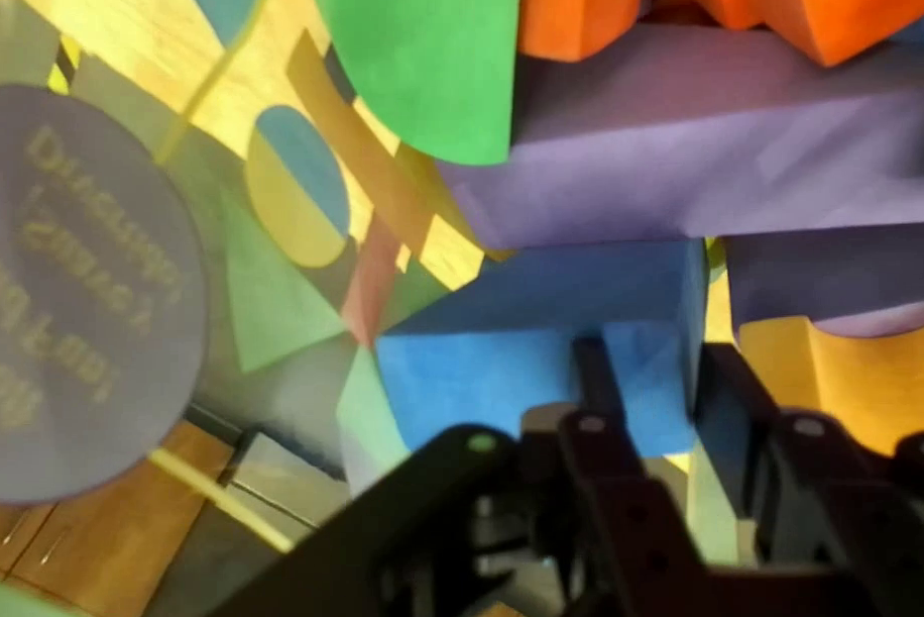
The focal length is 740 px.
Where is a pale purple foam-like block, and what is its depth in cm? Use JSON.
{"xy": [696, 135], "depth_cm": 16.9}
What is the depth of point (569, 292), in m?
0.17
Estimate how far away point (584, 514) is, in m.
0.10
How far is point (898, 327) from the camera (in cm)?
20.0
